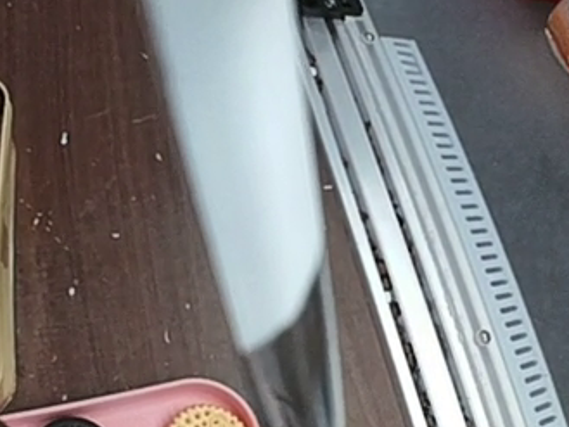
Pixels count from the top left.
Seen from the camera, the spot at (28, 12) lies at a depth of 398 millimeters.
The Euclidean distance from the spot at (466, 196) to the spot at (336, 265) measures 136 millimeters.
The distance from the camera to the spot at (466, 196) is 448 millimeters.
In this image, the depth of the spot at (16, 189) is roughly 337 millimeters.
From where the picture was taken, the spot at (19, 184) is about 339 millimeters away.
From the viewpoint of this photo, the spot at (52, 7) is 407 millimeters away.
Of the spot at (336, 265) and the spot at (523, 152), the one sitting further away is the spot at (523, 152).
